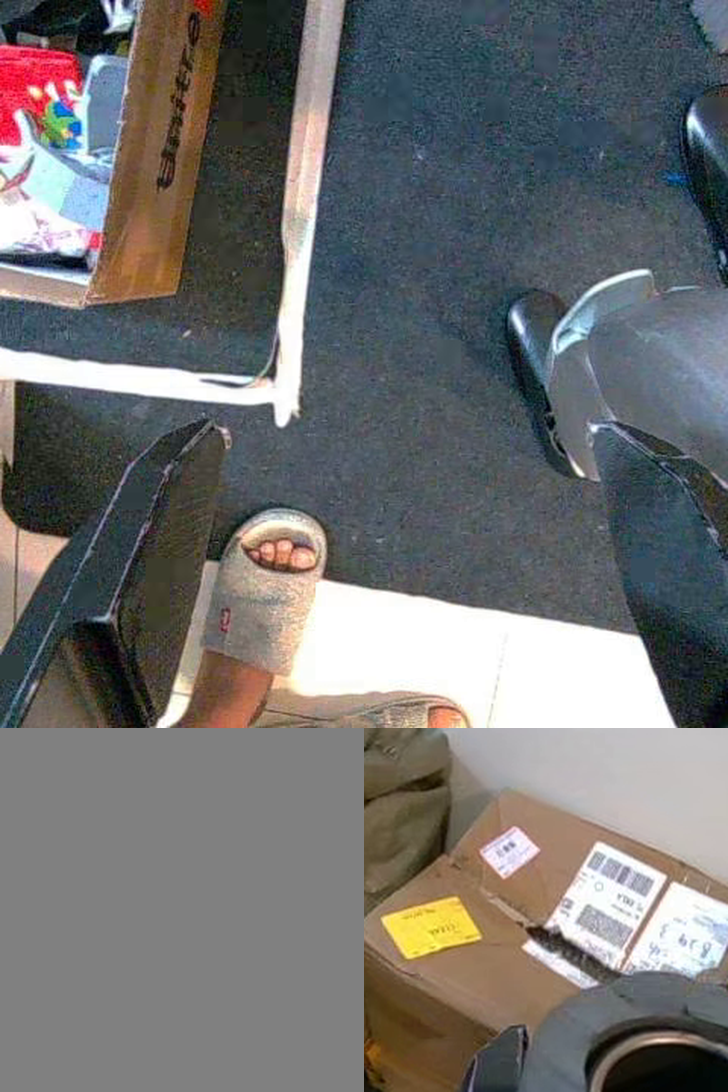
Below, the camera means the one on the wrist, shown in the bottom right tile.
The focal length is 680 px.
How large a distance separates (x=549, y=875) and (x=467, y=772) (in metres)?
0.194

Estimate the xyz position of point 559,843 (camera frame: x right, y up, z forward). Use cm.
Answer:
(1.6, 8.2, 84.0)

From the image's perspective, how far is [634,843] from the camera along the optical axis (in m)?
0.832

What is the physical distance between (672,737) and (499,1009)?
339 mm

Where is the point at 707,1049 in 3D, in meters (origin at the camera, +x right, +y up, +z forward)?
(0.016, -0.014, 0.066)

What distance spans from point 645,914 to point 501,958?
188 mm

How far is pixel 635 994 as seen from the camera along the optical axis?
0.225 feet

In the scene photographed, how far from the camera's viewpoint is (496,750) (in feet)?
2.807

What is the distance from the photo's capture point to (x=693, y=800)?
0.756 m

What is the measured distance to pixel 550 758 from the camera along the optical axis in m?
0.822

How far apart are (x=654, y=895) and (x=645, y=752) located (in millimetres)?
168

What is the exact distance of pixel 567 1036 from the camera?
63 mm

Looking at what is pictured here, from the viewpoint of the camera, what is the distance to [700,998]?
0.069 m

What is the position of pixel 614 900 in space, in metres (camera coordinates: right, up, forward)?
(0.082, 0.012, 0.813)

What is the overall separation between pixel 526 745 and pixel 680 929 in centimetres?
29.1

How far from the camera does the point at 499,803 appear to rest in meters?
0.865

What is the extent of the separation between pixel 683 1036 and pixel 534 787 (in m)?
0.813

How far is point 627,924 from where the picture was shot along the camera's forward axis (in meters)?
0.803
